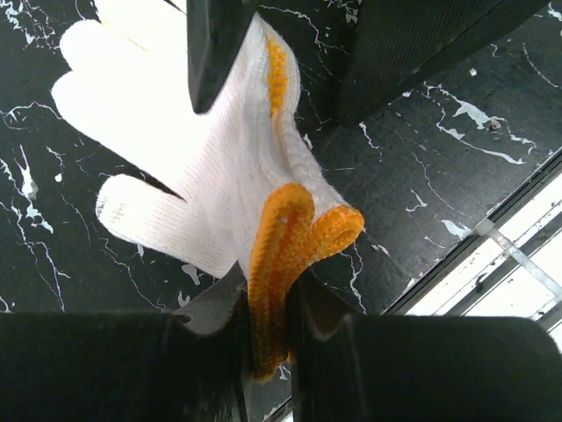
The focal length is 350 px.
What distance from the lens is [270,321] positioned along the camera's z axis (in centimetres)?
10.5

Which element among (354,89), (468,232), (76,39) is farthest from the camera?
(76,39)

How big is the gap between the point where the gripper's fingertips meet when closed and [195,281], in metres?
0.07

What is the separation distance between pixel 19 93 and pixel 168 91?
5.03 inches

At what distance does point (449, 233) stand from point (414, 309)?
0.137 feet

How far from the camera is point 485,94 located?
0.544 ft

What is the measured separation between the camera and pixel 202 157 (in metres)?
0.17

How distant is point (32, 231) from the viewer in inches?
8.95

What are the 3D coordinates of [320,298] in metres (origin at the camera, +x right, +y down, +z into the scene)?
(0.012, 0.022, 0.090)

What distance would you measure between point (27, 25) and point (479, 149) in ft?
0.95

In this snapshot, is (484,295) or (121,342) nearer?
(121,342)

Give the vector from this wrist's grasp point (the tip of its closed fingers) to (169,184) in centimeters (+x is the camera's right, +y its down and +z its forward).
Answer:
(-5.4, -3.4, 3.1)

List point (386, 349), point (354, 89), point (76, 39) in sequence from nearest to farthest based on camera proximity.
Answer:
point (386, 349)
point (354, 89)
point (76, 39)

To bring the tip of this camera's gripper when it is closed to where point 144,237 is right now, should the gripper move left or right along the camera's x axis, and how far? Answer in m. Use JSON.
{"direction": "left", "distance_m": 0.070}

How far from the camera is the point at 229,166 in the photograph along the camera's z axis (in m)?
0.16

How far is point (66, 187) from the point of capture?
0.22 meters

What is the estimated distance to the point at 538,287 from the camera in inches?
6.32

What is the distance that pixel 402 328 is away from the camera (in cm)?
3.3

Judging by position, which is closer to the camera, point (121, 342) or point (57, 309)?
point (121, 342)

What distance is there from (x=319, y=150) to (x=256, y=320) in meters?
0.11

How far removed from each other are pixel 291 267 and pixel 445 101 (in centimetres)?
12.8

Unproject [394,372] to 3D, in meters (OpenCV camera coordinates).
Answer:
(0.011, 0.014, 0.031)

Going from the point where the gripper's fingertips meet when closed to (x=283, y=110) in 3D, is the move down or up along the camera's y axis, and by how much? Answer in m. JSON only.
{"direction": "up", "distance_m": 0.064}

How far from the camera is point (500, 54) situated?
16.4 cm

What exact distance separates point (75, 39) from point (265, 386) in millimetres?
231

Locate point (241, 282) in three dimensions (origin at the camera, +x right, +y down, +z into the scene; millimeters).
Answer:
(-10, 20, 103)

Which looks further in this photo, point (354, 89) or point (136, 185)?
point (136, 185)
